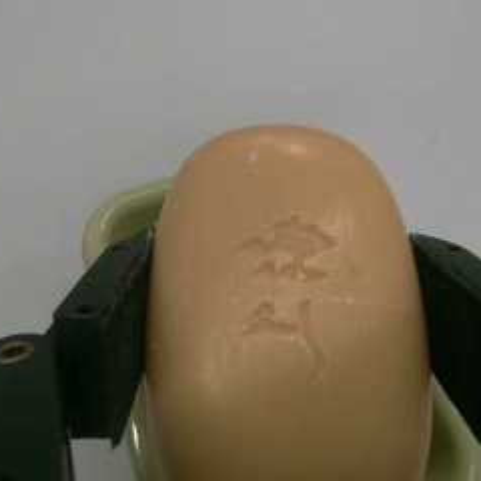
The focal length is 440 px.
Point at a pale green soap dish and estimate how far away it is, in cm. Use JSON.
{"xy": [127, 215], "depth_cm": 14.2}
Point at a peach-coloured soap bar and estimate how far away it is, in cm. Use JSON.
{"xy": [289, 363], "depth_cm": 7.1}
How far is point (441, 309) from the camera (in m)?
0.08
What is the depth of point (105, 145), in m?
0.20
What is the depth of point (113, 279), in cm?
7.7
